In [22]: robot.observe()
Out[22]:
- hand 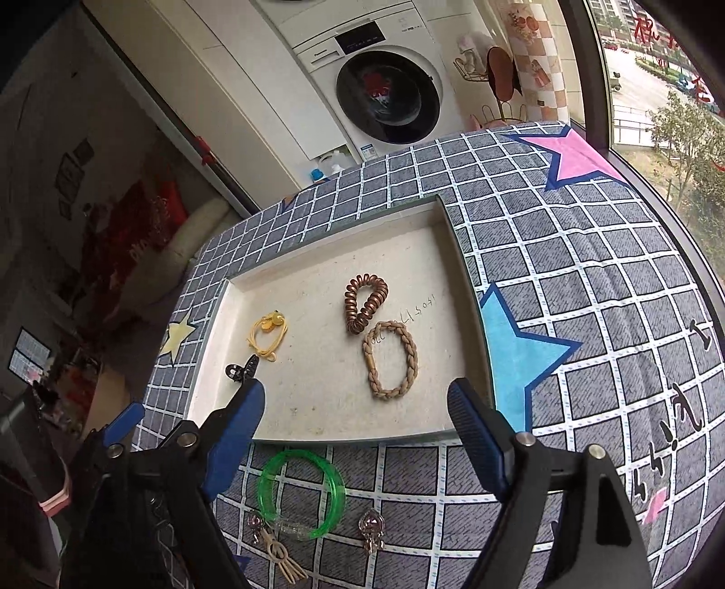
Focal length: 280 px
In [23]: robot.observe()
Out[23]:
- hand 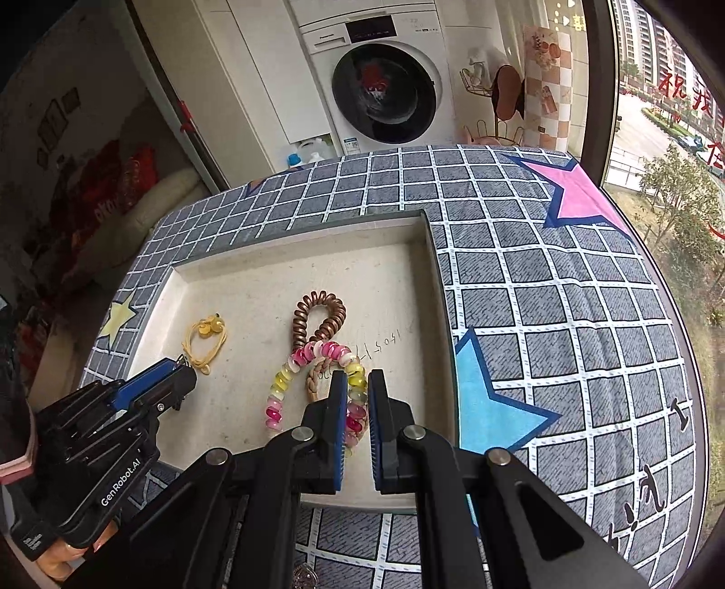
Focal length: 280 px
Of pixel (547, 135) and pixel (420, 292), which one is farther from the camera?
Pixel (547, 135)
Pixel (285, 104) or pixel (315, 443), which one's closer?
Pixel (315, 443)
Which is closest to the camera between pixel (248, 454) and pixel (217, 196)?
Pixel (248, 454)
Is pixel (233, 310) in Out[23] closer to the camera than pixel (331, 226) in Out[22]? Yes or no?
Yes
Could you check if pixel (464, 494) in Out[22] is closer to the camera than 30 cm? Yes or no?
Yes
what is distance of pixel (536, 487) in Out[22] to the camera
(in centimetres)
4.8 cm
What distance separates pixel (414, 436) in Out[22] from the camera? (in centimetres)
14.4 cm
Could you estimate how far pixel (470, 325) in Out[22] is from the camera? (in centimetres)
19.2 cm
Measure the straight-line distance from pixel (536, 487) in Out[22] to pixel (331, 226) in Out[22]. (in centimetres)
35.7 cm
